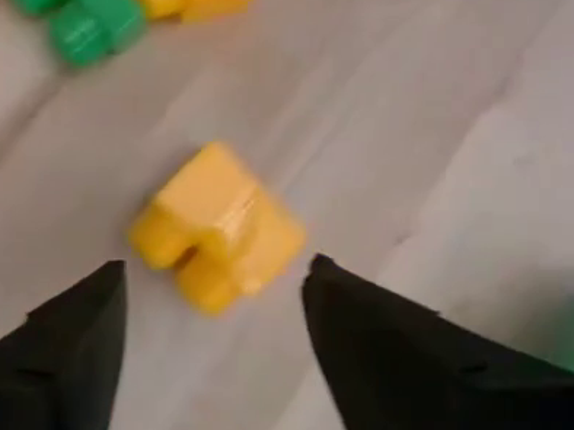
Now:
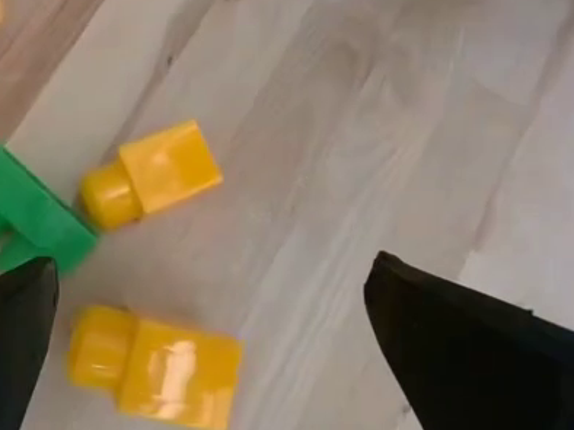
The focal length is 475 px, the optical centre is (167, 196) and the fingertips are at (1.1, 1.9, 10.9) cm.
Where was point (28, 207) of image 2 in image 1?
out of view
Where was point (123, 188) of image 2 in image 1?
out of view
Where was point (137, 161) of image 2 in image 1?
out of view
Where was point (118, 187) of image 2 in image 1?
out of view
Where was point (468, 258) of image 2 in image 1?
[486, 113]
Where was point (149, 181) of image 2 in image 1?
out of view
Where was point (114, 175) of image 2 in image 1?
out of view
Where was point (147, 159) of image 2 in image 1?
out of view
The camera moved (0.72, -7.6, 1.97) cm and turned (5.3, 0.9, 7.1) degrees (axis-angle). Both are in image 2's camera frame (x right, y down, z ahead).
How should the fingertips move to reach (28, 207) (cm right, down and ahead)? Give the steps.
Same point in image 1: out of view, so can't triangulate
Estimated depth ≈ 19.0 cm
Right of the camera = (x - centre x) * depth / focal length = (28 - 167) * 19.0 / 475 = -5.6 cm
Down from the camera = (y - centre y) * depth / focal length = (207 - 196) * 19.0 / 475 = 0.4 cm
From the fingertips = (right, down, depth) - fingertips = (-5.6, 0.4, 19.0) - (1.1, 1.9, 10.9) = (-6.7, -1.5, 8.1) cm
Would the fingertips close on that exact spot? no
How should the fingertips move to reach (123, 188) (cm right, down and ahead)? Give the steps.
Same point in image 1: out of view, so can't triangulate
Estimated depth ≈ 19.9 cm
Right of the camera = (x - centre x) * depth / focal length = (123 - 167) * 19.9 / 475 = -1.8 cm
Down from the camera = (y - centre y) * depth / focal length = (188 - 196) * 19.9 / 475 = -0.3 cm
From the fingertips = (right, down, depth) - fingertips = (-1.8, -0.3, 19.9) - (1.1, 1.9, 10.9) = (-2.9, -2.2, 9.0) cm
Would the fingertips close on that exact spot? no
